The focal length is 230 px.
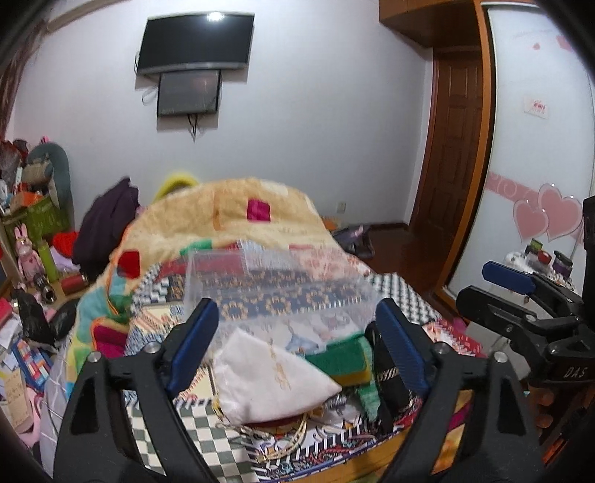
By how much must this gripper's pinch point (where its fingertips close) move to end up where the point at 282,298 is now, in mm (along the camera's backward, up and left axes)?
(-249, -63, 25)

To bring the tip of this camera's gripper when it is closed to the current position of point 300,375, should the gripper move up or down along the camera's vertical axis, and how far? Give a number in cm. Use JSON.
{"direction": "down", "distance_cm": 8.2}

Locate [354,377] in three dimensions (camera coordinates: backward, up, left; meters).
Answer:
(-0.184, -0.130, -0.054)

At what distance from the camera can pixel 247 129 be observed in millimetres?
1365

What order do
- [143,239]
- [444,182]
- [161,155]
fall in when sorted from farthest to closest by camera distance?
[444,182] → [161,155] → [143,239]

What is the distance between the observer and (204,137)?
1.284 metres

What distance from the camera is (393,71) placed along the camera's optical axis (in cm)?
148.1

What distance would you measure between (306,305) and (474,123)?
6.675 ft

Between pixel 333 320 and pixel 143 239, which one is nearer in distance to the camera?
pixel 333 320

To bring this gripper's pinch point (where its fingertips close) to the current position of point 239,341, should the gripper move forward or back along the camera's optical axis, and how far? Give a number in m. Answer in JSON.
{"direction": "forward", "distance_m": 0.070}

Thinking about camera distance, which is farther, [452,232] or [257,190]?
[452,232]

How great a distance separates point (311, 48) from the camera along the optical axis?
1208 mm

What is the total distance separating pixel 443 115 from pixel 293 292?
220.5 centimetres

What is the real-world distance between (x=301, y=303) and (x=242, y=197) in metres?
0.503

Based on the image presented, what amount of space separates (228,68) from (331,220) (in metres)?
1.296

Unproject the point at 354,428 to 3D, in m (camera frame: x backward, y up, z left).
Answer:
(-0.178, -0.203, -0.061)

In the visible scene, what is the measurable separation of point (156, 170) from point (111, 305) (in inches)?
45.38

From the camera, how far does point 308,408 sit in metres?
0.154

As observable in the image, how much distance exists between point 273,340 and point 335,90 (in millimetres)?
1728

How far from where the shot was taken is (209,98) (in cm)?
111.7

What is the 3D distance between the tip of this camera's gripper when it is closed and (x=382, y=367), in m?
0.137

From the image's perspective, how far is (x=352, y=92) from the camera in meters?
1.475

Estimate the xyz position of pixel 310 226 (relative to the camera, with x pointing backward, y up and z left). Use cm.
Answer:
(-82.6, 4.9, -4.6)

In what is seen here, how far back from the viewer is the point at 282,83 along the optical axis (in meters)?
1.286

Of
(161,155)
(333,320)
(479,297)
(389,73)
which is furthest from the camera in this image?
(389,73)

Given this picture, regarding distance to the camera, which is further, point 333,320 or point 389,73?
point 389,73

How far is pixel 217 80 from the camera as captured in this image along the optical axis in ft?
3.528
